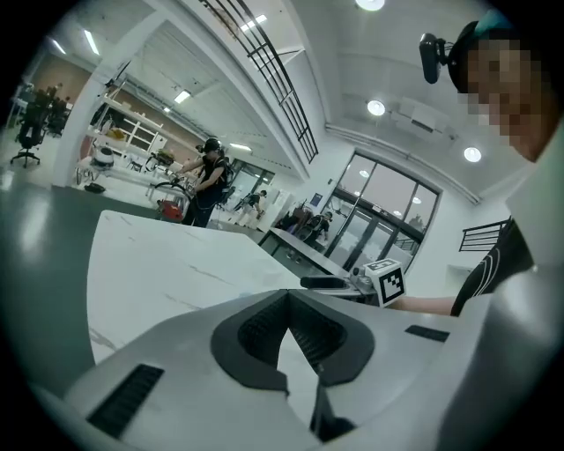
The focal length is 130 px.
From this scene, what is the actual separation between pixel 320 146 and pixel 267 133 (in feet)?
8.870

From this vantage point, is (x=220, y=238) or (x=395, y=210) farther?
(x=395, y=210)

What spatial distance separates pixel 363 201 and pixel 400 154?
2083mm

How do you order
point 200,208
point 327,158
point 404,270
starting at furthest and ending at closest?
point 327,158 → point 404,270 → point 200,208

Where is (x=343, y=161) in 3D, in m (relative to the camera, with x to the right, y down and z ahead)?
(2.079, -2.263, 4.314)

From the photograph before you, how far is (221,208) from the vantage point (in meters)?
5.073

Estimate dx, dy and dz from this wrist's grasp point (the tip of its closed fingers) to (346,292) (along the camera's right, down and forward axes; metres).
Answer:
(0.102, 0.067, 0.102)

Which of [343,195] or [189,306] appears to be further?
[343,195]

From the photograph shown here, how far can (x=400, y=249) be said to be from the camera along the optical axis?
11.316 ft

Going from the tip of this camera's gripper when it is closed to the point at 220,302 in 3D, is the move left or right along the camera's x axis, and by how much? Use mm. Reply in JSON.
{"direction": "left", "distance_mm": 154}

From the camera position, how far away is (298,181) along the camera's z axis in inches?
190.34

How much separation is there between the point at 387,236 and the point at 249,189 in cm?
558.4

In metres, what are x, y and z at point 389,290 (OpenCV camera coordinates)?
(0.182, 0.116, 0.186)

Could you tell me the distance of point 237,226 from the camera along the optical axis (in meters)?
3.960

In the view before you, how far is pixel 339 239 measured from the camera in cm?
428.3

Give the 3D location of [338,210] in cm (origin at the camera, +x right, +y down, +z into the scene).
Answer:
(186.2, -50.7, 443.9)

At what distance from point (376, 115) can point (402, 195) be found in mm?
2767

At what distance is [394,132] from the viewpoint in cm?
316.6

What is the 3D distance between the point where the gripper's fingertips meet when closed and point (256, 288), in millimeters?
327

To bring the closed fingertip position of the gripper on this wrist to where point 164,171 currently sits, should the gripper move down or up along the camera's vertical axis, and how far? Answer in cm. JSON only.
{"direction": "up", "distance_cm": 109.1}

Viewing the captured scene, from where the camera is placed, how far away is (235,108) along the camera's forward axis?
242.7 centimetres

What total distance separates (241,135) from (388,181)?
525.1 cm

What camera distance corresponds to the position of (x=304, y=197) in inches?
182.37

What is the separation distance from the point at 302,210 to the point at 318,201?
2.506 feet

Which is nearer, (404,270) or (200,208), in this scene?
(200,208)

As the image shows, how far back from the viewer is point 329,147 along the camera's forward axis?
4.563m

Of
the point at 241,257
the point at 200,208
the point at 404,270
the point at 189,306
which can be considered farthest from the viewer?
the point at 404,270
